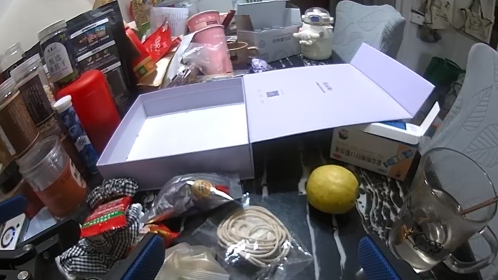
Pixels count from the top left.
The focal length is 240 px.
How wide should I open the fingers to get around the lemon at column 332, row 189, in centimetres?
5.7 centimetres

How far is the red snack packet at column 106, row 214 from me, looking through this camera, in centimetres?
19.9 centimetres

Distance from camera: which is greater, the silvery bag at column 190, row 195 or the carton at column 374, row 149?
the carton

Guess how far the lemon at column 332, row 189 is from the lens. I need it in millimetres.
234 millimetres

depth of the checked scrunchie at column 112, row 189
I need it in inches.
10.5 inches

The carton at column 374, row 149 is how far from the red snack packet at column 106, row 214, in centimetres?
32.7 centimetres

